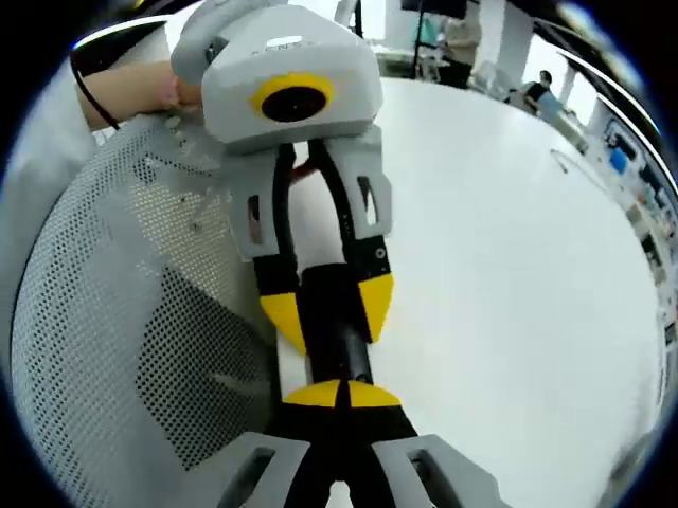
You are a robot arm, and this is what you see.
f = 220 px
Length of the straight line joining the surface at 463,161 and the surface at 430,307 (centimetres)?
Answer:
Around 23.3cm, point to point.
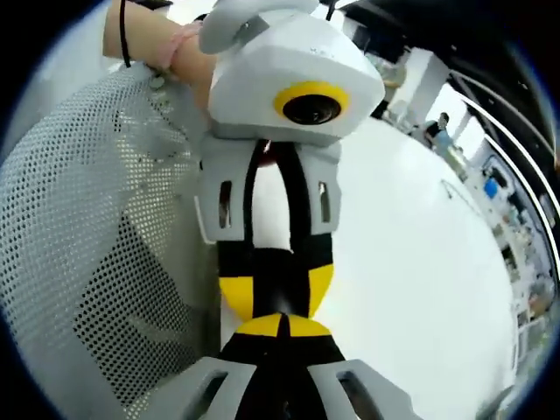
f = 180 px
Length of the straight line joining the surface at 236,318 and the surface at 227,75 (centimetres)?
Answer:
Around 14.6cm, point to point.
